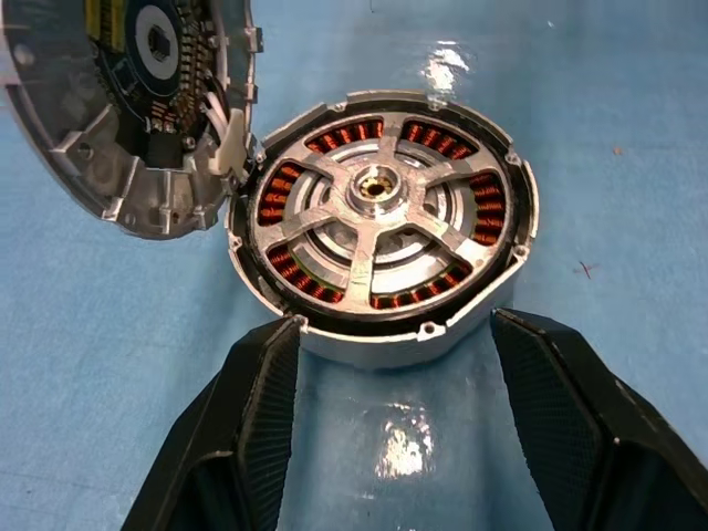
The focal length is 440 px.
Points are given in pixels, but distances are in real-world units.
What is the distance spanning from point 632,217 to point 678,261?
0.021 metres

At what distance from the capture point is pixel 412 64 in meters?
0.194

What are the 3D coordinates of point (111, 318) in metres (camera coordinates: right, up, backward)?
(-0.087, -0.017, -0.153)

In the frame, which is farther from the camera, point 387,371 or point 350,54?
point 350,54

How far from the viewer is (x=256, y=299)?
0.151 m

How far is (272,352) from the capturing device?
90 mm

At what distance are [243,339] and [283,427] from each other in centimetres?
2.2

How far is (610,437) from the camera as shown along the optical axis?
61mm

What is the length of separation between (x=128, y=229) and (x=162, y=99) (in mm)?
35

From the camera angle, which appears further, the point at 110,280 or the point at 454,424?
the point at 110,280

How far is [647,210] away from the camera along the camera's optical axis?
15.3cm

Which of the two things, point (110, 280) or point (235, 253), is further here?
point (110, 280)

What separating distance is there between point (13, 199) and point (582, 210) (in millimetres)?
227

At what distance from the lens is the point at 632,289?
0.460ft

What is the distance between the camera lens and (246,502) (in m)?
0.065

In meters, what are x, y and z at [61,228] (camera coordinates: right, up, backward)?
(-0.119, 0.017, -0.172)

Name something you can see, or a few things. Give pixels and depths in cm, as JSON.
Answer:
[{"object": "spoked rotor", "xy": [376, 227], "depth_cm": 12.3}, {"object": "lid", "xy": [122, 122], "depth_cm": 9.2}, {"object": "motor housing", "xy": [364, 345], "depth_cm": 10.8}]

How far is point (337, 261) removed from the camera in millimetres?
122
